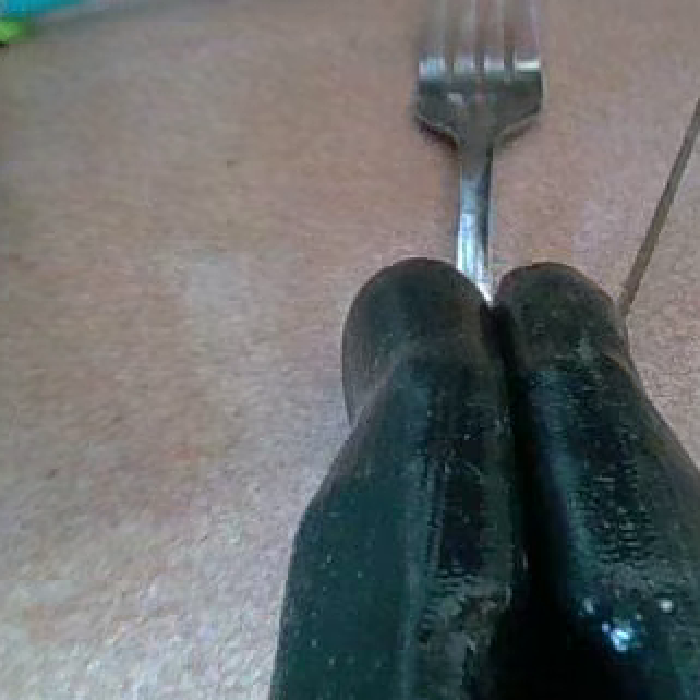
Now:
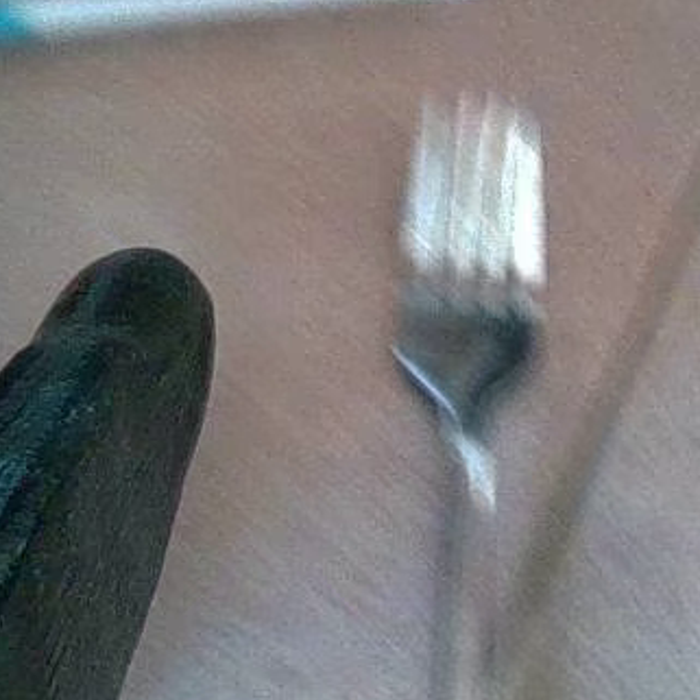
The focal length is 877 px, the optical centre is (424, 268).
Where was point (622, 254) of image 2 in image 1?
[659, 89]
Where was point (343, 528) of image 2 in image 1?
hidden
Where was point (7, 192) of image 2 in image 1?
[74, 115]
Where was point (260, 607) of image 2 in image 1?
[332, 383]
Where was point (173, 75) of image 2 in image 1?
[217, 18]
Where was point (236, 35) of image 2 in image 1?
out of view
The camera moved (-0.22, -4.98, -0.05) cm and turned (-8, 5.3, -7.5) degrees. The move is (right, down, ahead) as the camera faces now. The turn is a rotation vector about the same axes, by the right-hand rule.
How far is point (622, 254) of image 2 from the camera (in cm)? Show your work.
In image 1: (659, 89)
Lens distortion: small
With the camera's turn undone = (659, 89) rotated by (8, -5.3, 7.5) degrees = (610, -9)
Disparity in y = -9 - 254 = -263 px
Pixels from centre = -9 - 268 = -277 px
Depth = (focal length * move down - pixels from centre * move ahead) / disparity = (877 * (-4.98) - (-277) * (-0.05)) / (-263) = (-4367.46 - 13.85) / (-263) = -4381.31 / (-263) = 16.7 cm
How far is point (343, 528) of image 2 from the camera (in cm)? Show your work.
In image 1: hidden, so can't triangulate
Estimated depth: about 12.8 cm
